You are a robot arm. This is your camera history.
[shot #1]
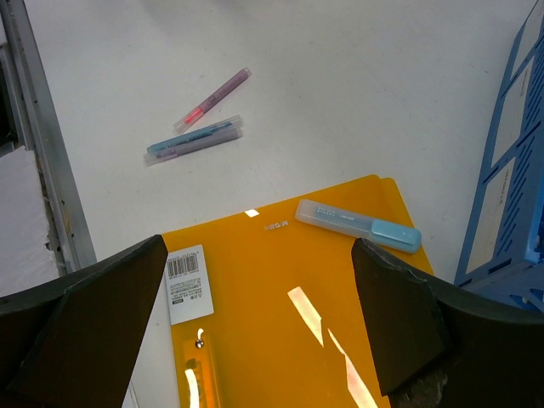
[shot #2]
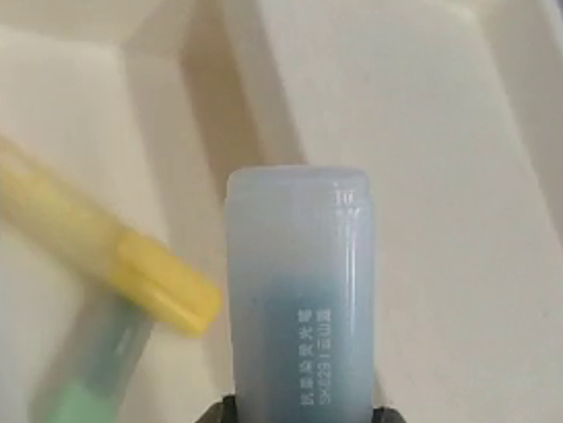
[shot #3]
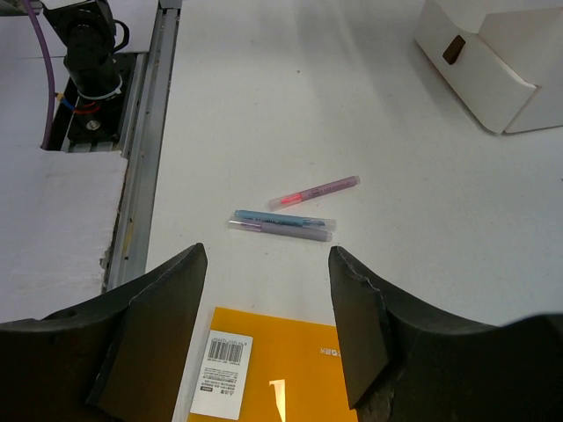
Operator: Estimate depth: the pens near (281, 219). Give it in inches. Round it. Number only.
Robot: 16
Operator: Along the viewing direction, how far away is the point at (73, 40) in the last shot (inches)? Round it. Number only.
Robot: 17
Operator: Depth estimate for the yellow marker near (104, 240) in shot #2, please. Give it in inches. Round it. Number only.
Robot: 12
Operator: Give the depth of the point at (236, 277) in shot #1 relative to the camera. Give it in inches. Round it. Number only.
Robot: 13
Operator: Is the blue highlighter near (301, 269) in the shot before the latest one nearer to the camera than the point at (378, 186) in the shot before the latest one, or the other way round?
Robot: blue highlighter near (301, 269) in the shot before the latest one
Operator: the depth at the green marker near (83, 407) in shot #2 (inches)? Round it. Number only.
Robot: 11
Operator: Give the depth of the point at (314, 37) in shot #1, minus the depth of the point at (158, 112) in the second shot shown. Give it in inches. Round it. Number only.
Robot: 3
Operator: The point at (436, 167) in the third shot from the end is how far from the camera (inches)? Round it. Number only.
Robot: 13
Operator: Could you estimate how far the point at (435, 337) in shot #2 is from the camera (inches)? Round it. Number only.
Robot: 12
